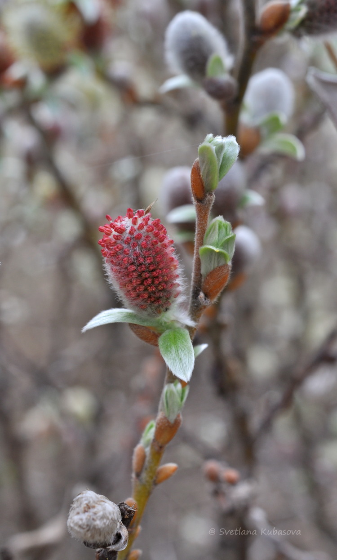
Q1. Give me the depth of the young green leaf located at (121, 318). In inches, please.
A1. That's 4 inches.

Q2. Camera distance of the unopened flower bud located at (141, 262)? In inches, please.
A2. Maybe 4 inches.

Q3. Along the viewing direction, how far away is the brown bud scale located at (197, 182)? In inches, please.
A3. It's 4 inches away.

Q4. distance camera the green leaf bud located at (216, 246)
In inches, please.
A4. I'd estimate 4 inches.

